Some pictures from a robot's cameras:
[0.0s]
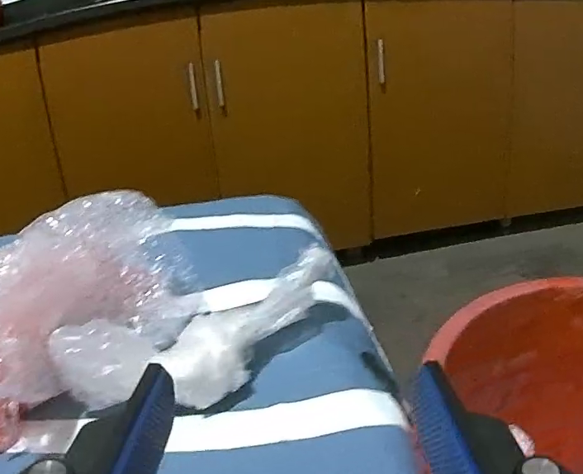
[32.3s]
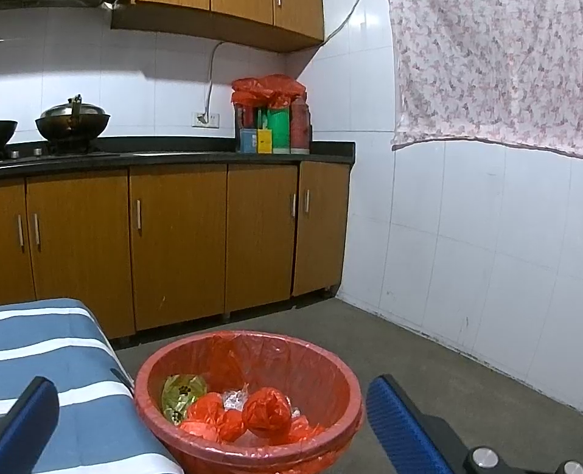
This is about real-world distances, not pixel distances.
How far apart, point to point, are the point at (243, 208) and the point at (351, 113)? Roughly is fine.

84 cm

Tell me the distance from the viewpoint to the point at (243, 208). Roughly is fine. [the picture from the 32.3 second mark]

158 cm

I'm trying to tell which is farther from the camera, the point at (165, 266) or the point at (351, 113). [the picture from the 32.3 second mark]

the point at (351, 113)

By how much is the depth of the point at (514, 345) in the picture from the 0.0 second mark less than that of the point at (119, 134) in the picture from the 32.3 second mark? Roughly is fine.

132 cm

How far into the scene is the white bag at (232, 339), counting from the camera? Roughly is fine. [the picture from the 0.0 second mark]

29 cm

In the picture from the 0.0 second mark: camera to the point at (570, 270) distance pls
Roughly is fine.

123 cm

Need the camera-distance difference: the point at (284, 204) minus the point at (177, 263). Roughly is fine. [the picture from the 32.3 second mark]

29 cm

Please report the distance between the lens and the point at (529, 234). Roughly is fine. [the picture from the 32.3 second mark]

127 cm

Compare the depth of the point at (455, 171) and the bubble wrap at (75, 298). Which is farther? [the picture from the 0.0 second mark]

the point at (455, 171)

